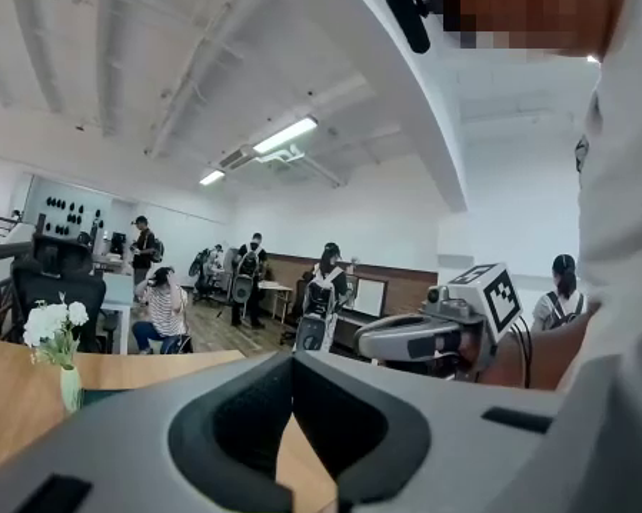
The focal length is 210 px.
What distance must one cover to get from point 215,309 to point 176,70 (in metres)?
4.20

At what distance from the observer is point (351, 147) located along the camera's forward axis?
10.530 feet

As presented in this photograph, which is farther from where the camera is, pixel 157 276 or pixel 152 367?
pixel 157 276

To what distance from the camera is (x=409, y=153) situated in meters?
3.10

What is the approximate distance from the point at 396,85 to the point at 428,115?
285mm

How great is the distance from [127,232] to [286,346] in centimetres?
521.5

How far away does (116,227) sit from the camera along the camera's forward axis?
13.815ft

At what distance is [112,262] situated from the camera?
282.2 centimetres

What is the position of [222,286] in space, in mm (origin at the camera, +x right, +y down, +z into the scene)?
(-2259, 716, 4624)

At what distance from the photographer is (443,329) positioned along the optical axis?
19.6 cm

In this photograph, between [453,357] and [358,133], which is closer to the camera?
[453,357]

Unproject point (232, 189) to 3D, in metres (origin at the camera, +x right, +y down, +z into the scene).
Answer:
(-2.395, -1.857, 5.408)

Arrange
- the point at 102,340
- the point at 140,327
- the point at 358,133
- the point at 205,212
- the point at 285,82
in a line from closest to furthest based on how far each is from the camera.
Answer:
the point at 102,340
the point at 140,327
the point at 285,82
the point at 358,133
the point at 205,212

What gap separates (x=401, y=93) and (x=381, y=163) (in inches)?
103.27

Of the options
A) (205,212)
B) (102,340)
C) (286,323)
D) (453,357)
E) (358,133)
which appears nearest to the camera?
(453,357)

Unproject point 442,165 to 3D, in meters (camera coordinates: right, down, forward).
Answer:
(0.947, -0.684, 1.509)

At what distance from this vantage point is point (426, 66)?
1.11 m

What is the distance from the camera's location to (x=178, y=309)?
159.5 cm

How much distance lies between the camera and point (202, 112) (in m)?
2.77

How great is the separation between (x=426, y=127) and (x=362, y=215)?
2.32 m

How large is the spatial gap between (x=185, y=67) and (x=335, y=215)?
3.13 m

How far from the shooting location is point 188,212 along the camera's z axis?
4838mm
